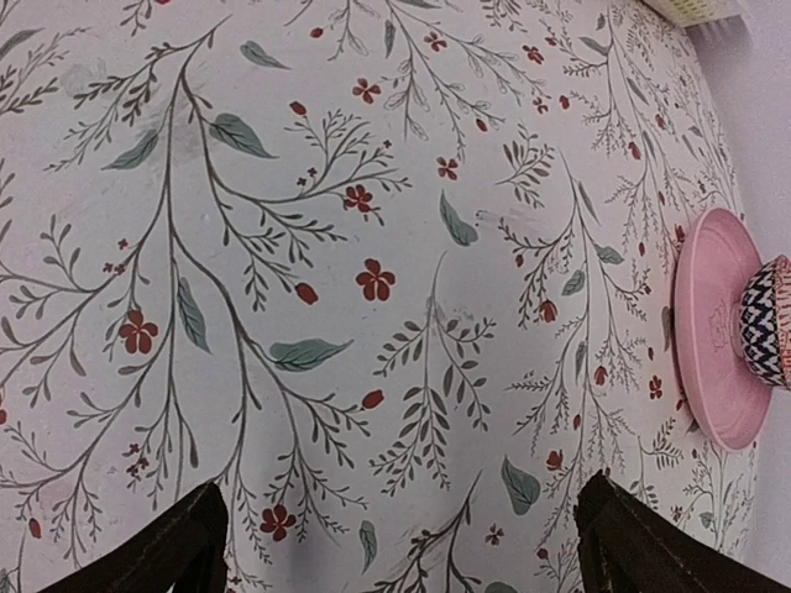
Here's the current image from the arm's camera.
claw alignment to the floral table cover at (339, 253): Left: 0.02 meters / up: 0.03 meters
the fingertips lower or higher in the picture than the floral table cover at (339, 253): Lower
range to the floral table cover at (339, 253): 0.17 meters
